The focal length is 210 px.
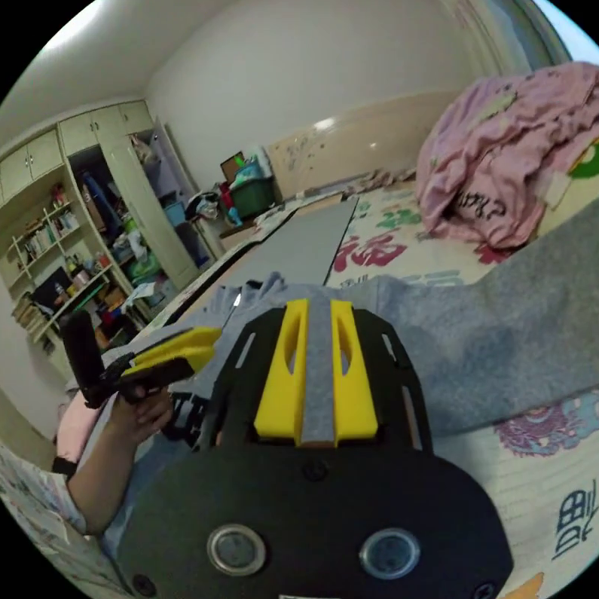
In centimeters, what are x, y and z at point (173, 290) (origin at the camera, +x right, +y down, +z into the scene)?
(-220.4, -16.9, 339.8)

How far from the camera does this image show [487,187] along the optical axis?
1.314 feet

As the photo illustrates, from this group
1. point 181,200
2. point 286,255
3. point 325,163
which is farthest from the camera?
point 181,200

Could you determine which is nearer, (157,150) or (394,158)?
(394,158)

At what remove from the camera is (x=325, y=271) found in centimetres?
70.5

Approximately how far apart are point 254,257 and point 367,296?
0.87 metres

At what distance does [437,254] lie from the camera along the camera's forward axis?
0.54 m

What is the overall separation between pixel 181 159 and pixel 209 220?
1559mm

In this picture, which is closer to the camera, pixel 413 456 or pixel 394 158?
pixel 413 456

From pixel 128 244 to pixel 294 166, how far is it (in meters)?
2.81

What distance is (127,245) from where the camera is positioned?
2735 millimetres

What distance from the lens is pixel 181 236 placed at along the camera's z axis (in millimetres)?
3610

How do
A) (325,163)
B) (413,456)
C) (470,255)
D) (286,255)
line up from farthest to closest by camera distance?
1. (325,163)
2. (286,255)
3. (470,255)
4. (413,456)

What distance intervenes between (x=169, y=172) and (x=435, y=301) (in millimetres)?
4590

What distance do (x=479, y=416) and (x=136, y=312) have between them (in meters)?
3.66

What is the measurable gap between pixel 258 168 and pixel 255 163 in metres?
0.08

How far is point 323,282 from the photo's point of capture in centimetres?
65.0

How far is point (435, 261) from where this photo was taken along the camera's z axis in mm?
519

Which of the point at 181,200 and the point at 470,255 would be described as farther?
the point at 181,200

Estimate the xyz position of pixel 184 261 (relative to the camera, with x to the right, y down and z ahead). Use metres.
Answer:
(-2.105, -0.703, 3.573)

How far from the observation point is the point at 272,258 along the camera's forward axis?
3.380ft

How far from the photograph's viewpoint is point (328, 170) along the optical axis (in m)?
2.46

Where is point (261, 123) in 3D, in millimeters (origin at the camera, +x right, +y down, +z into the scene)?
(-582, -2456, 2405)
